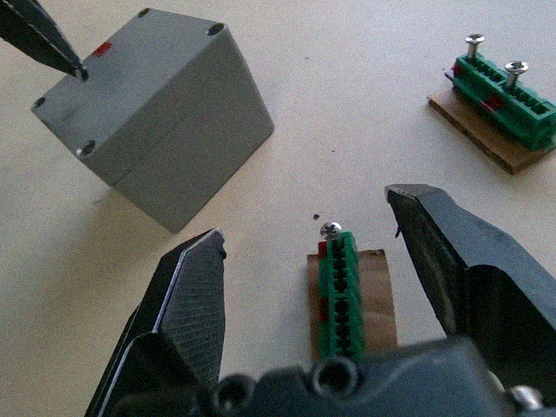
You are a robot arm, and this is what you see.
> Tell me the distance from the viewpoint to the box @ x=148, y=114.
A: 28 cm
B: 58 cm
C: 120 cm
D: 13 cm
D
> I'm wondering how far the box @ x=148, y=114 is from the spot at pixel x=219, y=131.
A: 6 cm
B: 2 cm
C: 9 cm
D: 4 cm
D
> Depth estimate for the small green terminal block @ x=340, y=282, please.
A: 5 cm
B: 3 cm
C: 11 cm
C
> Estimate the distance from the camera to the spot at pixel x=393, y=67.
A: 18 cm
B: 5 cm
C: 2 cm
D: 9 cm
A
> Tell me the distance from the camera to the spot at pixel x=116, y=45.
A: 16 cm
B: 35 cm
A
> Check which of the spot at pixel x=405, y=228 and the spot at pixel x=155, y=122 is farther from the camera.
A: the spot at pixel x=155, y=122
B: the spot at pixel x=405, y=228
A
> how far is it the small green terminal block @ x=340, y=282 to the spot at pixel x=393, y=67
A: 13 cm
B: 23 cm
A
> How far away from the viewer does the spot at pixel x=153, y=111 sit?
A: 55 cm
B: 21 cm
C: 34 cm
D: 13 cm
D
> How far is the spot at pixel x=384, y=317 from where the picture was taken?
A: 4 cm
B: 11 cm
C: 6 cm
B
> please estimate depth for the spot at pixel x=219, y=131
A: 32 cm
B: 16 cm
B
